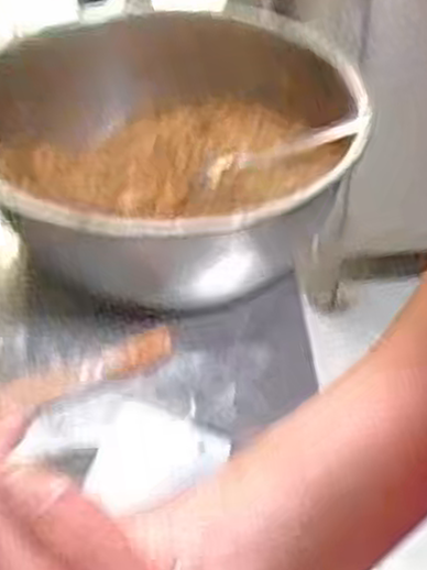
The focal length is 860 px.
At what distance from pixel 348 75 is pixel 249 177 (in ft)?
0.765

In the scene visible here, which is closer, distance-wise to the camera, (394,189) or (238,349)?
(238,349)

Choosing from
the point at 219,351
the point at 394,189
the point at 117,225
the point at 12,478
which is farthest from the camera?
the point at 394,189

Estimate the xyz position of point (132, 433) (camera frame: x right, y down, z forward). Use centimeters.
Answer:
(-6.1, 11.3, 66.5)

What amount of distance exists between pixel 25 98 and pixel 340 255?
99.2cm

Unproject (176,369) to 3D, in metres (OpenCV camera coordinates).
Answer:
(-0.029, 0.070, 0.714)

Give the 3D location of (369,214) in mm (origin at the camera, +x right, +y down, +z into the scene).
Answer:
(309, -140, 1699)

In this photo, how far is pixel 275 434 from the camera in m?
0.301

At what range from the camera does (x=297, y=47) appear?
889 millimetres

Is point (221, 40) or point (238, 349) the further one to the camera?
point (221, 40)

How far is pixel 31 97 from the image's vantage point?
2.846 ft

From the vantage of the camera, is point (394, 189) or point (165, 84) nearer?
point (165, 84)

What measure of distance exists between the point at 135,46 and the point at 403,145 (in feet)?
2.945

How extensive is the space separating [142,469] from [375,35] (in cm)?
103.4

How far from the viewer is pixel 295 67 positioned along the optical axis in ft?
2.944

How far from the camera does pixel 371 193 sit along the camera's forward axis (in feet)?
5.484

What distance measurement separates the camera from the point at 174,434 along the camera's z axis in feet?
2.184

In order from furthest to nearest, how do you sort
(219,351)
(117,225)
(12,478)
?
(219,351)
(117,225)
(12,478)

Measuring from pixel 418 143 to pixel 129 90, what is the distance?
2.973 ft

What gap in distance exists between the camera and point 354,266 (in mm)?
1765

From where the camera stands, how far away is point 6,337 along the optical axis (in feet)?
2.383

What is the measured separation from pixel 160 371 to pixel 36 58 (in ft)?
1.100

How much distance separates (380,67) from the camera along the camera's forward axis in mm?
1508
